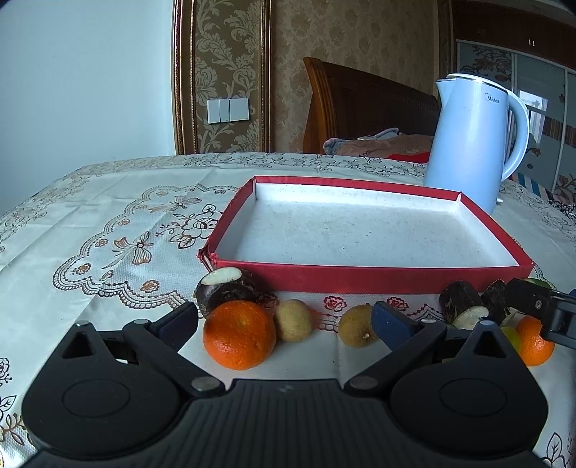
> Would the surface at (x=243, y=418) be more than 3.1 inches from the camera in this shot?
no
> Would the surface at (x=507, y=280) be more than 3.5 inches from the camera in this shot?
yes
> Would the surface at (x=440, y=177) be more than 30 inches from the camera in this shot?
no
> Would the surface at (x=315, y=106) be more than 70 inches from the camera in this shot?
no
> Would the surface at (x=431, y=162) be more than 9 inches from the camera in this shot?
yes
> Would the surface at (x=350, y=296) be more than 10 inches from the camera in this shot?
no
